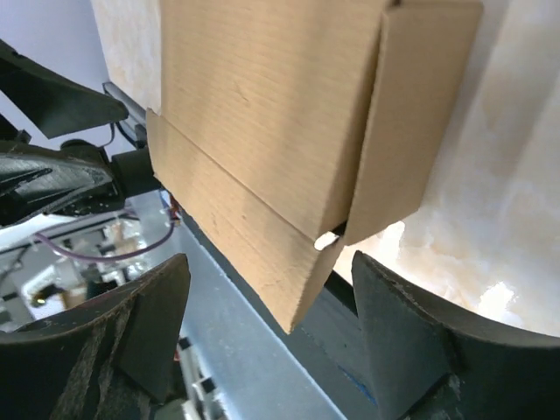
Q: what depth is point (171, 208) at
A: ~53.6 cm.
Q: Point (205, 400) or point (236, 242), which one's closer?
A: Point (236, 242).
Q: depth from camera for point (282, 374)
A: ~38.4 cm.
